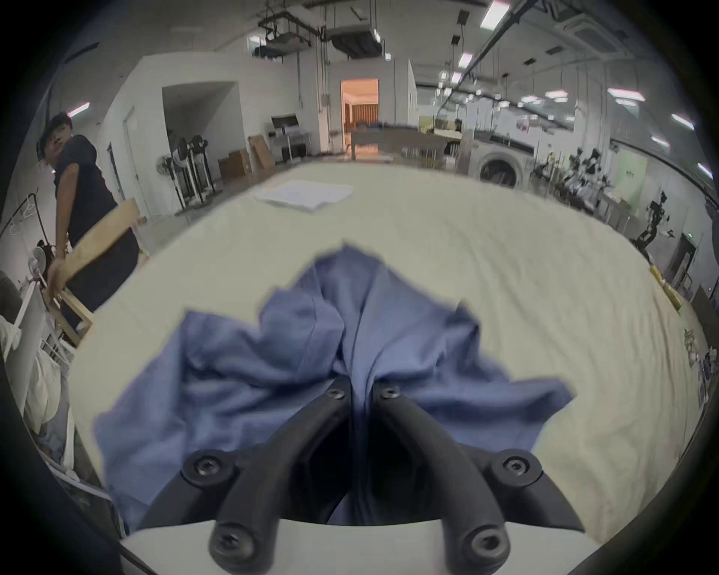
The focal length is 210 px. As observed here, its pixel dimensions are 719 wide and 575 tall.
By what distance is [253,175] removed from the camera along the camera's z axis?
12.790 feet

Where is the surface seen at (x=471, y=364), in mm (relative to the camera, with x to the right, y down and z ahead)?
(79, 54, 132)

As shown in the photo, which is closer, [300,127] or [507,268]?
[507,268]

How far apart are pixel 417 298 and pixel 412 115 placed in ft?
23.622

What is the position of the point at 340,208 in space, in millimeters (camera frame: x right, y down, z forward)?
(-40, -162, 412)

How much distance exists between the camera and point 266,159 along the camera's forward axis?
4241mm

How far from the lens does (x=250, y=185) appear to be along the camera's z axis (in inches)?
123.88

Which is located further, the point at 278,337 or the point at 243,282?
the point at 243,282

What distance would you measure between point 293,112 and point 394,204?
6.704 metres

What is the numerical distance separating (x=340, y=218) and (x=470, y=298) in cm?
26.0

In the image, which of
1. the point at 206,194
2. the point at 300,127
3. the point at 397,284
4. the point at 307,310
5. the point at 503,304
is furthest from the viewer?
the point at 300,127

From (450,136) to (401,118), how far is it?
526.9 cm

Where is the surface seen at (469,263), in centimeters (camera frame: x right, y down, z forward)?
(15.8, -3.5, 28.1)

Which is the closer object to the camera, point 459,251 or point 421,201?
point 459,251

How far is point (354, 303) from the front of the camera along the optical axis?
0.166 metres

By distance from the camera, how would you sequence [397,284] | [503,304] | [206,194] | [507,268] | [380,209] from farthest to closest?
1. [206,194]
2. [380,209]
3. [507,268]
4. [503,304]
5. [397,284]

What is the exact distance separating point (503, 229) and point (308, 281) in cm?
42.1

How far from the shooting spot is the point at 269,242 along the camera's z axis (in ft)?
1.048

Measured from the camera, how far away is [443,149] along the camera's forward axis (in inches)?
54.22

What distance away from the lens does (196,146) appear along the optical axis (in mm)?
2256

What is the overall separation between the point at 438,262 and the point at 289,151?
5.862 m

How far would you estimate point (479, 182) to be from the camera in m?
0.716

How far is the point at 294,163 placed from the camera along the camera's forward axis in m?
4.672
